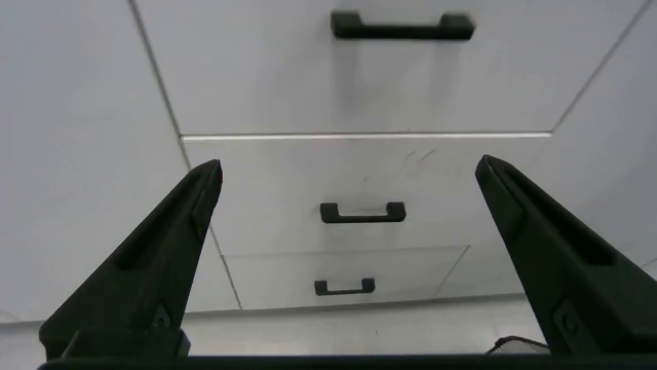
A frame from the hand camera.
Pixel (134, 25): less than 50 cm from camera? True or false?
True.
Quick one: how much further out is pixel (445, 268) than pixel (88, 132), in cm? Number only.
27.3
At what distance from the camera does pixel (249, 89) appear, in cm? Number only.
27.9
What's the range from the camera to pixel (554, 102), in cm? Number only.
32.4
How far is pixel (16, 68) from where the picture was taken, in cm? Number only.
24.6
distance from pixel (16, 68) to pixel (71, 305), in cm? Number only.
27.6
